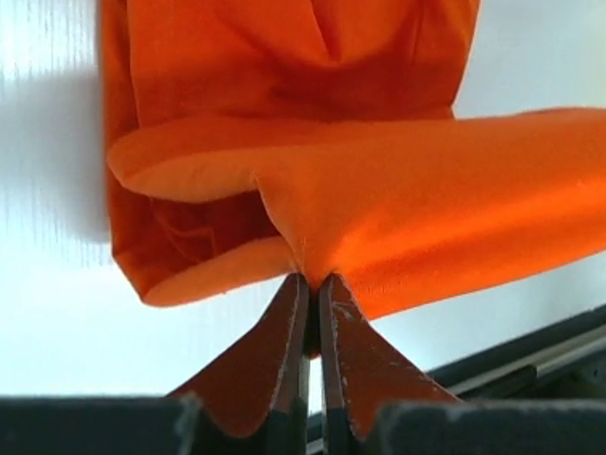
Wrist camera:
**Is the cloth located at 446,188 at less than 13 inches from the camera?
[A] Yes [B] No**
[A]

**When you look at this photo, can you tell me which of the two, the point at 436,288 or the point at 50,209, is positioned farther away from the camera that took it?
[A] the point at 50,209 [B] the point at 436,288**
[A]

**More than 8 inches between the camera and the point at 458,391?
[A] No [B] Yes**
[B]

